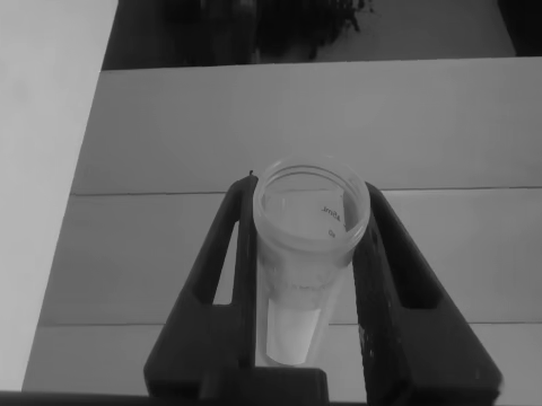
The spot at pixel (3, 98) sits 27 centimeters from the camera.
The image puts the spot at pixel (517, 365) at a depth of 89 centimeters.
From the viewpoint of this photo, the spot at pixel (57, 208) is 33 centimeters away.
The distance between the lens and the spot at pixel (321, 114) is 116 centimeters.
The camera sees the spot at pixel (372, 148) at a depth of 116 centimeters.
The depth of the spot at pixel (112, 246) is 108 centimeters.
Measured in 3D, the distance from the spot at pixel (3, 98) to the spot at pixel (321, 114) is 98 centimeters.
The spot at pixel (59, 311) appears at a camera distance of 101 centimeters.
